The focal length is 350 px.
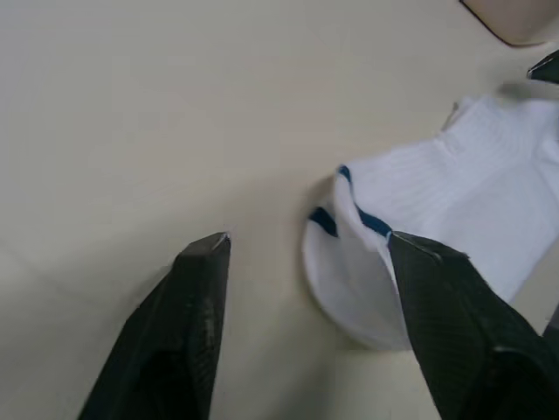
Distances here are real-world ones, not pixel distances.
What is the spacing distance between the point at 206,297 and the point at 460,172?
6.14 inches

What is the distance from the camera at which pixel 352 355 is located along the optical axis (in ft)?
0.357

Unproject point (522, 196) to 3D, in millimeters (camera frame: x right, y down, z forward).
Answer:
(137, -7, 192)

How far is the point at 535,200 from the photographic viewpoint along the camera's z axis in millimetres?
197

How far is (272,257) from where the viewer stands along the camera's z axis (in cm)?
11.7

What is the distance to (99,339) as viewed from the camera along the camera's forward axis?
0.087 metres

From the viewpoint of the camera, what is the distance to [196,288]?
2.62 inches

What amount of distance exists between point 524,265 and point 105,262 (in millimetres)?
185

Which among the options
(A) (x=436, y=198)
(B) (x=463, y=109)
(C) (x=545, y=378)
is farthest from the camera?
(B) (x=463, y=109)

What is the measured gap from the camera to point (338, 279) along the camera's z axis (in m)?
0.116

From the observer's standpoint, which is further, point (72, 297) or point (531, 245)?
point (531, 245)

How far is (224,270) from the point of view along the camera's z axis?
0.293 ft

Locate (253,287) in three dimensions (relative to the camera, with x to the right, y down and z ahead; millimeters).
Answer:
(-8, 25, 109)

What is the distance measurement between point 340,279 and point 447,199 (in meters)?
0.072

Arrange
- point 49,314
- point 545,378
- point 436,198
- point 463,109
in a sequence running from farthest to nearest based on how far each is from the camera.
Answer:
point 463,109 → point 436,198 → point 49,314 → point 545,378

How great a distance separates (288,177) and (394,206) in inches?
1.75

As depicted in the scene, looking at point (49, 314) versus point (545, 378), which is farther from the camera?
point (49, 314)

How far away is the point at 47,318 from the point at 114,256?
2.2 cm

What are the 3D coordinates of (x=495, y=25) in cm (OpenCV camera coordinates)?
(21.3, -18.1, 33.6)

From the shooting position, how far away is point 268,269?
0.115 meters

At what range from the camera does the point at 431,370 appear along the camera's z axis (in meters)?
0.073

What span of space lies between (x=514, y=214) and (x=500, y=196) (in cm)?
1.2
